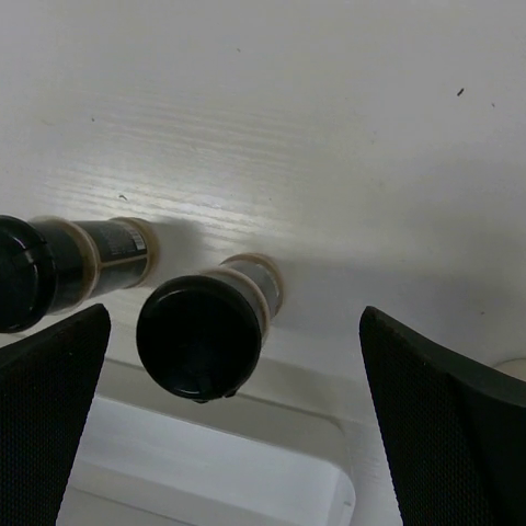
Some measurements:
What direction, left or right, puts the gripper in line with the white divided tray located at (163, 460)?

left

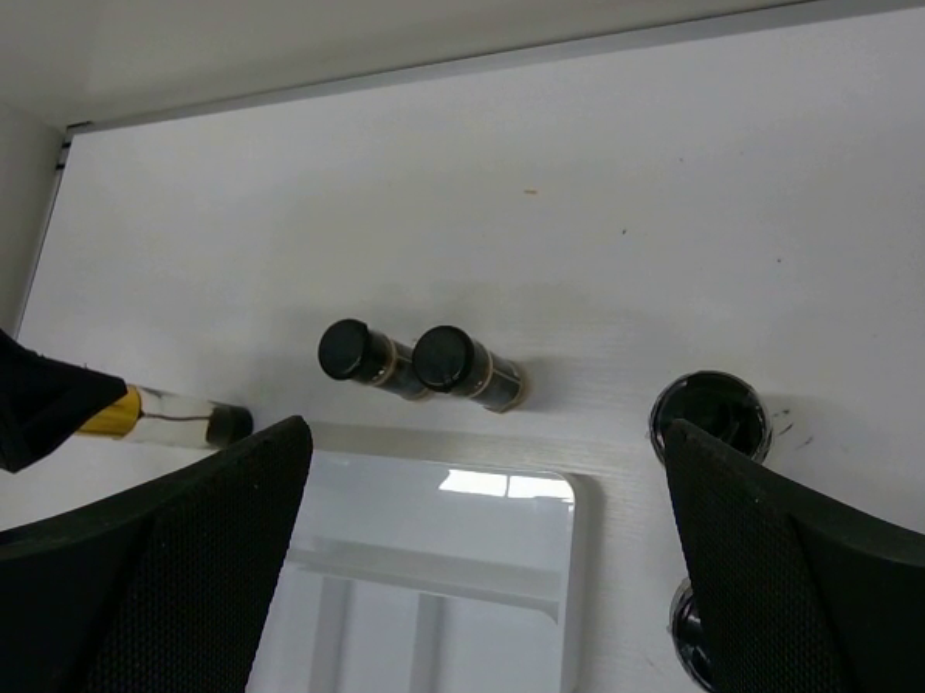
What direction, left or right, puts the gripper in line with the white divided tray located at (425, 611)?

left

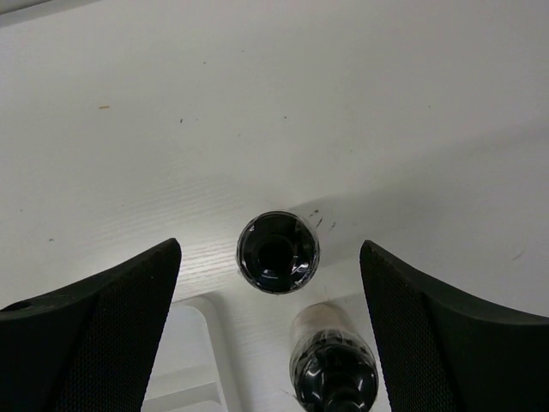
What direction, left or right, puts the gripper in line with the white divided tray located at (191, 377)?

left

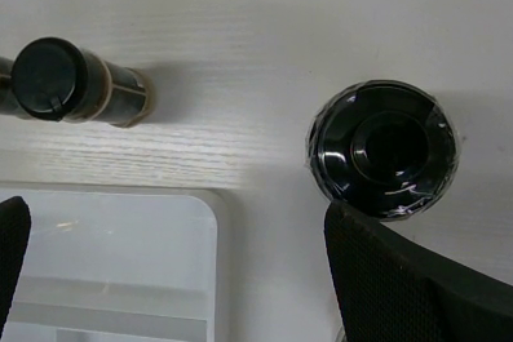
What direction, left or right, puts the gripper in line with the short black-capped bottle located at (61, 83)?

left

